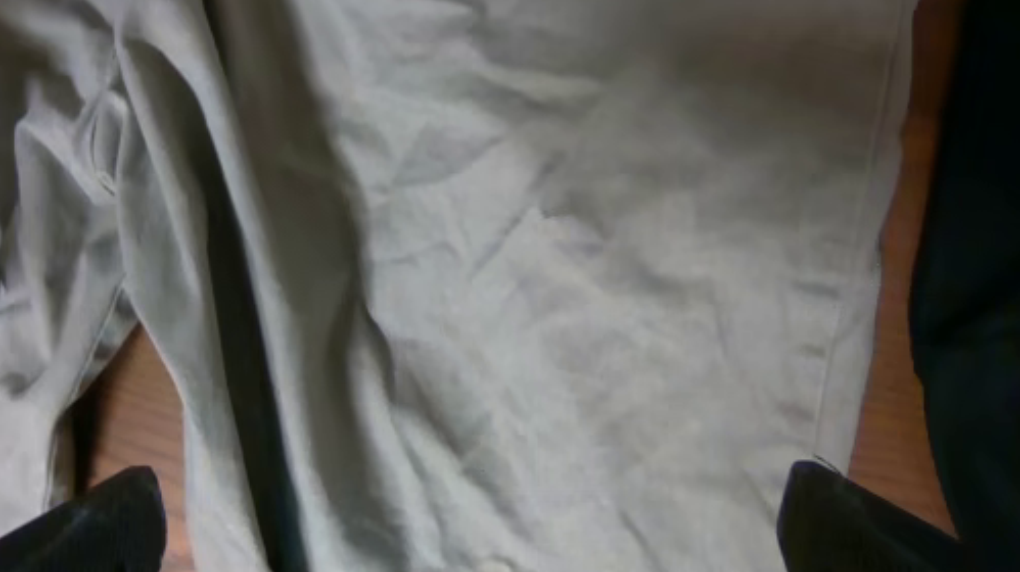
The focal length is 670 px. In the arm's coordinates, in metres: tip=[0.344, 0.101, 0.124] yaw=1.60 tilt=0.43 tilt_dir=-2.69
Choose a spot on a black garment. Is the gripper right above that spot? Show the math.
Black garment: at (1018, 282)
Where the gripper would land: (542, 365)
Offset right in the image ≈ 0.141 m
Offset up in the image ≈ 0.030 m
Image right, in the arm's axes = (cos(yaw), sin(yaw)) = (cos(1.60), sin(1.60)) = (-0.029, 1.000)
Image up, in the arm's axes = (-sin(yaw), cos(yaw)) = (-1.000, -0.029)
Move = offset right * image right + offset up * image up = 0.141 * (-0.029, 1.000) + 0.030 * (-1.000, -0.029) = (-0.034, 0.140) m
New position = tip + move = (0.344, 0.101) + (-0.034, 0.140) = (0.310, 0.241) m
Length of the move = sqrt((-0.034)^2 + 0.140^2) = 0.144 m
Lined up (within 0.02 m)? 0.144 >= 0.02, so no
